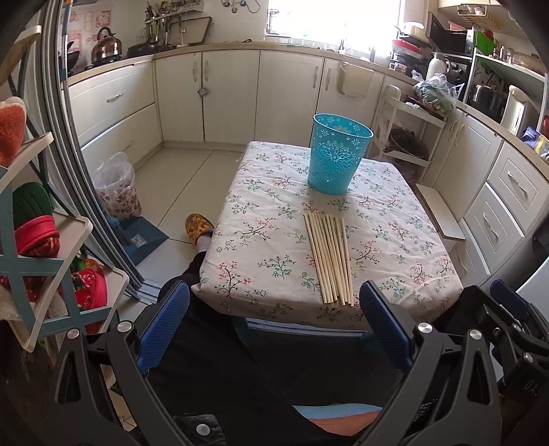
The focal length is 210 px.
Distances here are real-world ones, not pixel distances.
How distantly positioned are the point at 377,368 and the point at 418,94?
1.325 metres

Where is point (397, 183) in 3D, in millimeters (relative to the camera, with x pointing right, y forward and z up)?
(380, 559, 122)

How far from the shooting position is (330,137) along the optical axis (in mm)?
378

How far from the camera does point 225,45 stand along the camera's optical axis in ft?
2.943

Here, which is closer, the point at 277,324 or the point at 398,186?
the point at 398,186

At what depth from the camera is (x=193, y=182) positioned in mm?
1172

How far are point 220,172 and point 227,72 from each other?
25.64 inches

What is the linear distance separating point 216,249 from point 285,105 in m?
1.134

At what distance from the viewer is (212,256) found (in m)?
0.323

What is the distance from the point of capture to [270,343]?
61.3 centimetres

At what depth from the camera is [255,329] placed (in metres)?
0.641

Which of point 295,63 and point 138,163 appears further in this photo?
point 138,163

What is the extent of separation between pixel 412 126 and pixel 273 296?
1386mm

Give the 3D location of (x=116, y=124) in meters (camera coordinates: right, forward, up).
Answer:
(-0.900, 0.871, 0.566)

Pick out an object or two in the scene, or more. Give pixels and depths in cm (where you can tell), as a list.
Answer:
- blue dustpan (141, 237): 84.6 cm
- teal perforated cup (338, 154): 39.7 cm
- shoe rack (75, 233)
- floral cloth (268, 213): 41.0 cm
- bagged bin (118, 189): 75.0 cm

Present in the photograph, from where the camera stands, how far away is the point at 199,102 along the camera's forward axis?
3.871 feet

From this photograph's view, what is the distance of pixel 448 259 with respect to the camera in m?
0.346

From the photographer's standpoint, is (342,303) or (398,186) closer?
(342,303)
